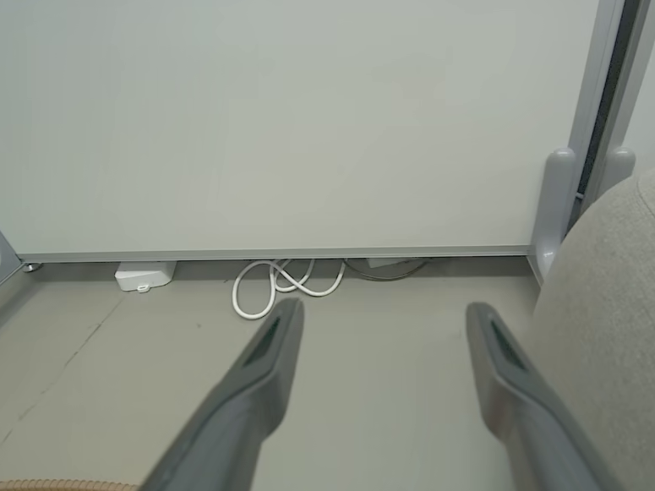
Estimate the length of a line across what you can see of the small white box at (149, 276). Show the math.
Actual size ≈ 9.8 cm
Endpoints: (115, 278), (171, 276)
Size in the image = √((171 - 115)² + (278 - 276)²) = 56 px
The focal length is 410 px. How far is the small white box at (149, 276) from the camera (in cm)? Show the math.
Depth = focal length × actual size / size in the image = 410 × 9.8 / 56 = 71.8 cm
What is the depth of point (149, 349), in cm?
65.4
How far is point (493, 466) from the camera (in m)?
0.489
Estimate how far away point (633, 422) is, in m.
0.216
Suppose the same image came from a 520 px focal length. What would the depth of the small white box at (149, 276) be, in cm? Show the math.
Depth = focal length × actual size / size in the image = 520 × 9.8 / 56 = 91.0 cm
